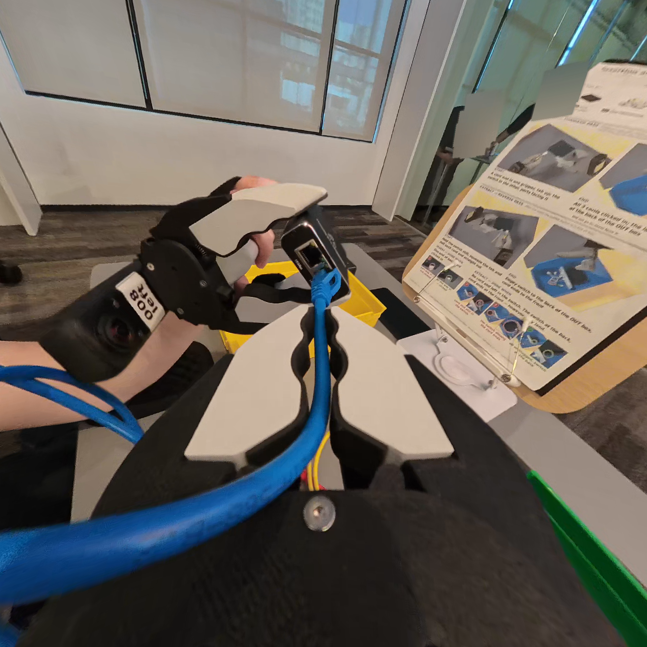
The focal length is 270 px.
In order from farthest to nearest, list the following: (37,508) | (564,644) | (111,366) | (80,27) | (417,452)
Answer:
1. (80,27)
2. (37,508)
3. (111,366)
4. (417,452)
5. (564,644)

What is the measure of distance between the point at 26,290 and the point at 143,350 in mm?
1860

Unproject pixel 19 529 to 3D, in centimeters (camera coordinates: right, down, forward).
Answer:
(-42.9, 29.1, 38.3)

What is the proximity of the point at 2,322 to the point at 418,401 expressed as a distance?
2.019 metres

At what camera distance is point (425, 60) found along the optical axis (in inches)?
104.95

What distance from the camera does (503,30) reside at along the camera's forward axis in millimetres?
3091

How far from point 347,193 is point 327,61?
1218mm

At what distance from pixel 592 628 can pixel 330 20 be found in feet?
11.511

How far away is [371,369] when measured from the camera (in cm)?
8.9

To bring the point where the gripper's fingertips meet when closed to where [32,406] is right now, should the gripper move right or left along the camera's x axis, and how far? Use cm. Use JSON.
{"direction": "left", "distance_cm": 32.5}

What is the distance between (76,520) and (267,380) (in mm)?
394

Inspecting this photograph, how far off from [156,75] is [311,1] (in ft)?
4.584

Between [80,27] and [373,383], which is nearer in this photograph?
[373,383]

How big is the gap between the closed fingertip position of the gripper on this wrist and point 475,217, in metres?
0.435

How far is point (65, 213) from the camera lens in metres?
2.188

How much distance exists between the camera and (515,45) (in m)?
3.279

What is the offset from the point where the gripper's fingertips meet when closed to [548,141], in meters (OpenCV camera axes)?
(0.332, -0.262, 0.254)

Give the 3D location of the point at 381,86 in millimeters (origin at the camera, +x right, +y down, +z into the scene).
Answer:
(617, -2506, 2865)

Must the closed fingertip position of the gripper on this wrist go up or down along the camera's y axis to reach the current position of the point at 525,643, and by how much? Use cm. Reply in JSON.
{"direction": "down", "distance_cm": 5.0}

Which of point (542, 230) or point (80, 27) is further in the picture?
point (80, 27)

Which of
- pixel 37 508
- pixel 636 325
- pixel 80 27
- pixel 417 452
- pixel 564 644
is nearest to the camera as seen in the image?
pixel 564 644

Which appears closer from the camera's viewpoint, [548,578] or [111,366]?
[548,578]

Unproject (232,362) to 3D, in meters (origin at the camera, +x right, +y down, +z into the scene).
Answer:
(-0.031, 0.013, 0.092)

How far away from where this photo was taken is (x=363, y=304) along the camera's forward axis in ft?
1.919

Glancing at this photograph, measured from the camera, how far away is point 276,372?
88 millimetres

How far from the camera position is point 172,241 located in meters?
0.186

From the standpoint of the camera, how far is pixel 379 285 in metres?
0.798
